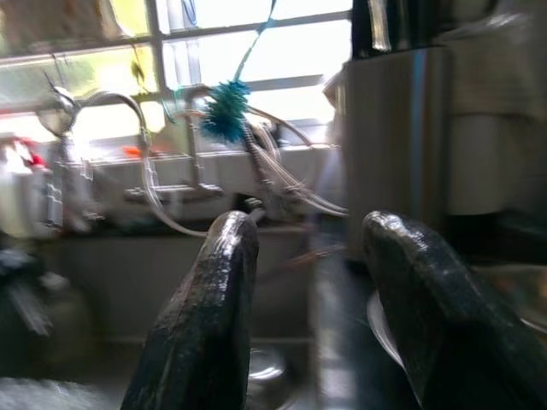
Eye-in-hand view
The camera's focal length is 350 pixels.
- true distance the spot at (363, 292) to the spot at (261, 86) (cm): 44
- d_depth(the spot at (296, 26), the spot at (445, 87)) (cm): 28
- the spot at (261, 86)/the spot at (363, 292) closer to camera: spot at (363, 292)
